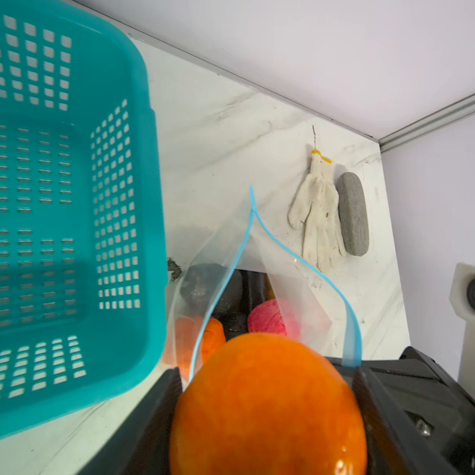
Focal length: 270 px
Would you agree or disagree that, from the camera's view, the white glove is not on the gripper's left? agree
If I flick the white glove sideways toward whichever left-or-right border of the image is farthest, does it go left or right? left
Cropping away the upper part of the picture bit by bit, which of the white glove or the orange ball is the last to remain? the orange ball
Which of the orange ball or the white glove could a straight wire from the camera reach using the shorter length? the orange ball
